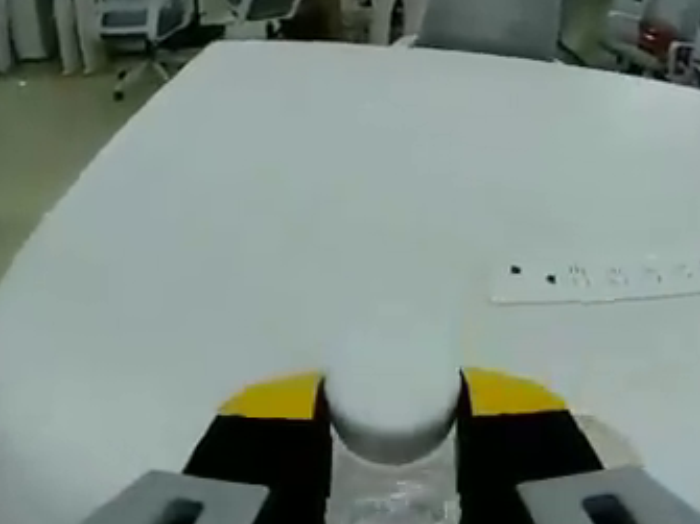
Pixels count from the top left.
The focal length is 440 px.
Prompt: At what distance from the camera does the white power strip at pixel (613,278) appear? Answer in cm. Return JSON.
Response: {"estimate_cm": 35.3}

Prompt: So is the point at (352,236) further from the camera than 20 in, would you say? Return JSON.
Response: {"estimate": false}

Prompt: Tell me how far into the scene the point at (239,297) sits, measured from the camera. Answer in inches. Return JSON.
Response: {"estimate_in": 13.6}

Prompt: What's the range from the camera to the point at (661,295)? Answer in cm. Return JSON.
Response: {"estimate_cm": 33.4}

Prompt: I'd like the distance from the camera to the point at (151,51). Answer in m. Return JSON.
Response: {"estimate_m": 2.339}

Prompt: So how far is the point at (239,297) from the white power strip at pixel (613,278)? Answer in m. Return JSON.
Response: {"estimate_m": 0.326}

